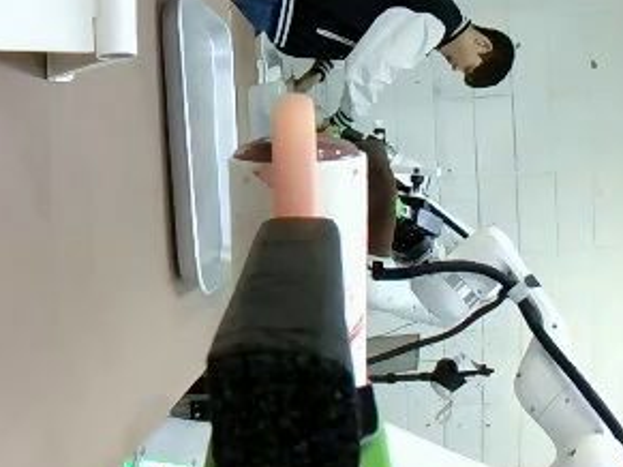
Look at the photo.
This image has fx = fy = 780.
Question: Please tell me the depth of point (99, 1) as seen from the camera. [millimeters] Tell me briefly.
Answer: From the lens, point (99, 1) is about 449 mm away.

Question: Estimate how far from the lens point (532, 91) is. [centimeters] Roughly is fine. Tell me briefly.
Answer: The z-distance from the camera to point (532, 91) is 407 cm.

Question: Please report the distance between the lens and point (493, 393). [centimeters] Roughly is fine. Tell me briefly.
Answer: Relative to the camera, point (493, 393) sits at a depth of 427 cm.

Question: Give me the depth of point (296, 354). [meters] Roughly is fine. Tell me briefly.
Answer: The z-distance from the camera to point (296, 354) is 0.10 m.

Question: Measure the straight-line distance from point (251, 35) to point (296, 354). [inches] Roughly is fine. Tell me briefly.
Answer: Measured in 3D, the distance from point (251, 35) to point (296, 354) is 103 in.

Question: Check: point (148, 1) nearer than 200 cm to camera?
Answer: Yes

